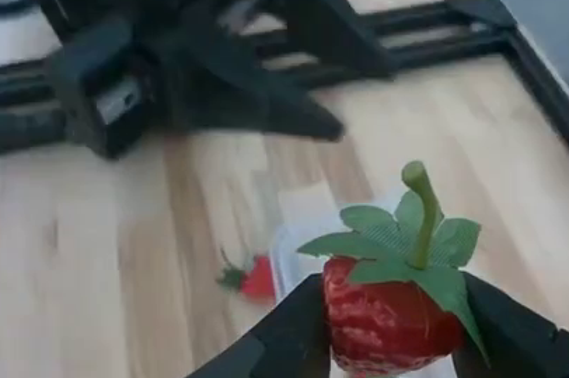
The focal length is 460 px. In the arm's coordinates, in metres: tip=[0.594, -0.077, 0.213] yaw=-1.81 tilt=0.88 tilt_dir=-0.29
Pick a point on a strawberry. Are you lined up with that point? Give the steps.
Strawberry: pixel (388, 312)
Going straight down, the gripper lands at: (388, 288)
Gap right in the image ≈ -0.003 m
Gap up in the image ≈ -0.011 m
Image right, in the arm's axes = (cos(yaw), sin(yaw)) = (cos(-1.81), sin(-1.81)) = (-0.237, -0.972)
Image up, in the arm's axes = (-sin(yaw), cos(yaw)) = (0.972, -0.237)
Move = gap right × image right + gap up × image up = -0.003 × (-0.237, -0.972) + (-0.011) × (0.972, -0.237) = (-0.010, 0.006) m
Target = tip + move = (0.594, -0.077) + (-0.010, 0.006) = (0.584, -0.071) m
Length of the move = √((-0.010)² + 0.006²) = 0.012 m
Lined up (within 0.02 m)? 0.012 < 0.02, so yes
